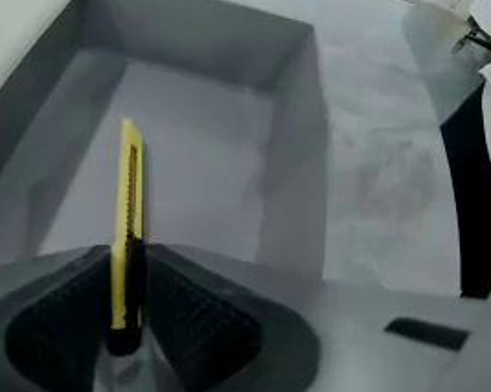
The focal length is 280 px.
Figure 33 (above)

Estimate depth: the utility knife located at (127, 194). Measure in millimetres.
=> ~117 mm
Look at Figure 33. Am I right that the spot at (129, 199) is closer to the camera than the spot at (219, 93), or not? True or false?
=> True
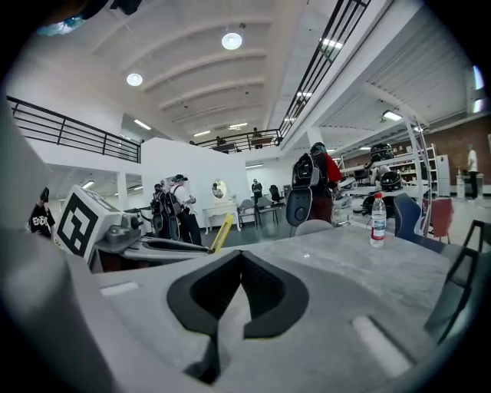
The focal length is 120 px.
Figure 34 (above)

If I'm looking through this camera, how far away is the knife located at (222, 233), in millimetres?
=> ~153 mm
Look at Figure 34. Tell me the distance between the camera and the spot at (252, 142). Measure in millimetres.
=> ~4868 mm
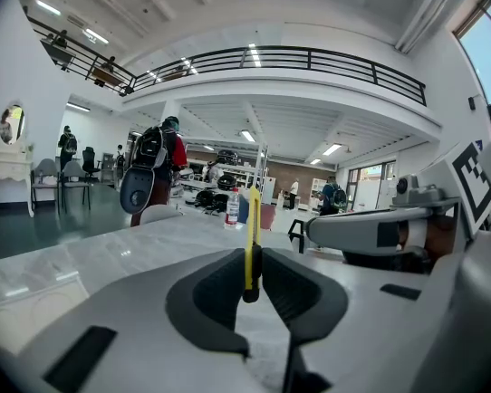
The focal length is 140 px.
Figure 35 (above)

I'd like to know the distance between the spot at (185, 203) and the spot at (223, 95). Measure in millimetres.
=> ~2049 mm
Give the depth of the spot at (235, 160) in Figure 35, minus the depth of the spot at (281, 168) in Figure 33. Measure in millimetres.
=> 2137 mm
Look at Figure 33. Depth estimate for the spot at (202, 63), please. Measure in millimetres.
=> ~160 mm
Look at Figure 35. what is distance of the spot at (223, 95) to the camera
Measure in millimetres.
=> ~1947 mm
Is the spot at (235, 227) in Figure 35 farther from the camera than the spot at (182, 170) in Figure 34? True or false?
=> False
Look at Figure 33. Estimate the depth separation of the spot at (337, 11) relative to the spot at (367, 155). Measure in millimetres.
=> ~61 mm
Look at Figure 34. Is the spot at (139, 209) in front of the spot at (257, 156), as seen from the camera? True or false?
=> True
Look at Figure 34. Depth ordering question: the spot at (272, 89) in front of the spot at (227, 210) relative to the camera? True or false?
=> False
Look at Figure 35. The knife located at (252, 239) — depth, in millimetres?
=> ~123 mm
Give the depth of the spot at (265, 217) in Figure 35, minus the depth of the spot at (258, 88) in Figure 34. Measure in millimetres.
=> -1417 mm
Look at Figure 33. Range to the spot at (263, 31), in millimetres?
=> ~141 mm
